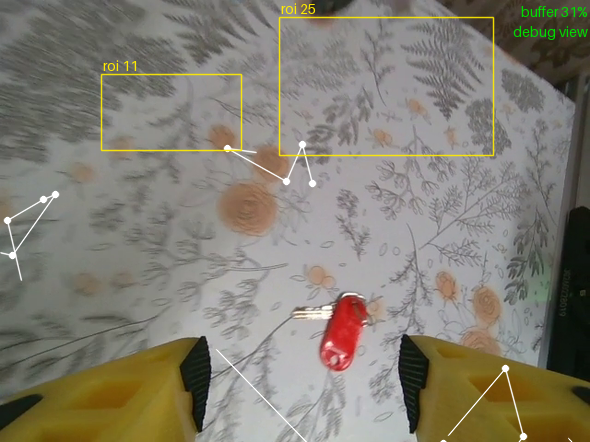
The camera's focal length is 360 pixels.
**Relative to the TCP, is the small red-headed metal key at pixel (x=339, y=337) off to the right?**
yes

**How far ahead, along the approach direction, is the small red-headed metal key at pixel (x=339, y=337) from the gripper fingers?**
10.7 cm

